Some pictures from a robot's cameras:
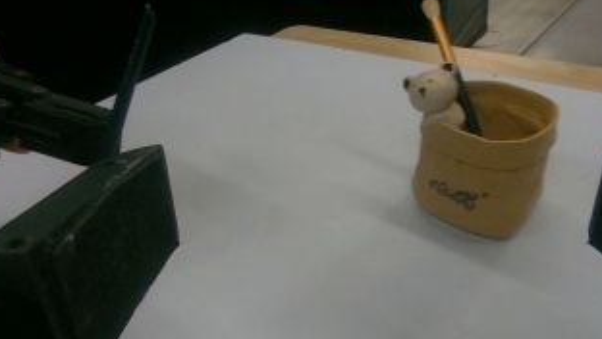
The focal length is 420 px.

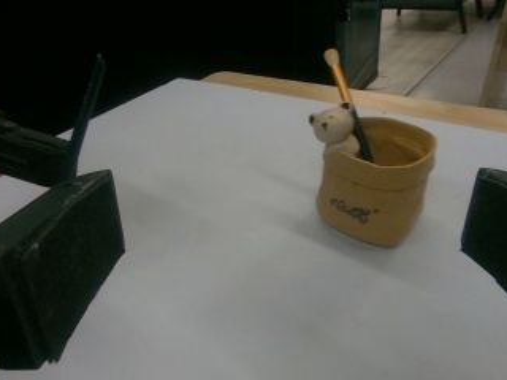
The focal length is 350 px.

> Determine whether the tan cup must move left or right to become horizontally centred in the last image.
left
